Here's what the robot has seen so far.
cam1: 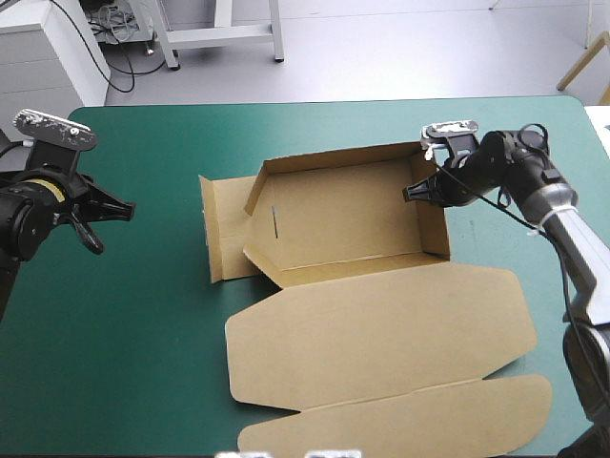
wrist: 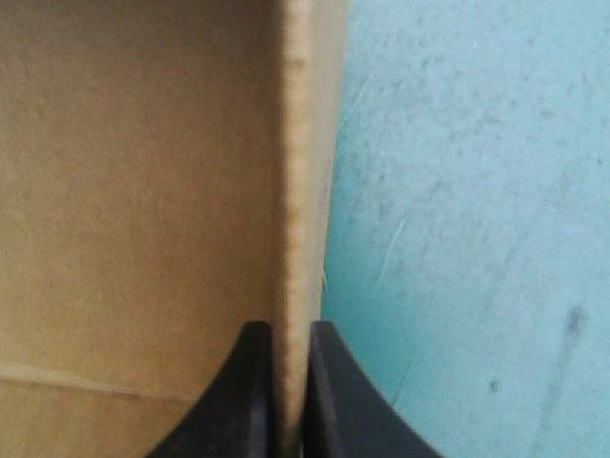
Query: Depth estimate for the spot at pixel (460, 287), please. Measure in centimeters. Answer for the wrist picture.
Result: 22.6 centimetres
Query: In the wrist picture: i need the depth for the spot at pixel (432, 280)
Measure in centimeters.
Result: 22.7 centimetres
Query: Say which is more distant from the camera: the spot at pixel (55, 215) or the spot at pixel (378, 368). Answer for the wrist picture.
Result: the spot at pixel (378, 368)
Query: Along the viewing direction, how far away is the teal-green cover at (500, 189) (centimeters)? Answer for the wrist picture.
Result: 22.6 centimetres
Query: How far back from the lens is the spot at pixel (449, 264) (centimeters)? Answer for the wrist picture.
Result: 22.6 centimetres
